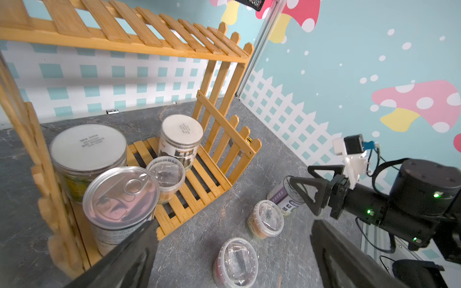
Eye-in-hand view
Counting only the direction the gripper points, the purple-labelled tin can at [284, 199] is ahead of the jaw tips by 23cm.
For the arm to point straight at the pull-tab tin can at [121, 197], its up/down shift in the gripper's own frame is 5cm down.
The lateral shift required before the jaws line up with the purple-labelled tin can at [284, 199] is 13cm to the right.
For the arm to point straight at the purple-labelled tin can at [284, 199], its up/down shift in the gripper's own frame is 22cm down.
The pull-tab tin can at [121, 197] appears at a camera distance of 19cm.
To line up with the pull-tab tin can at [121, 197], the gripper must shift left.
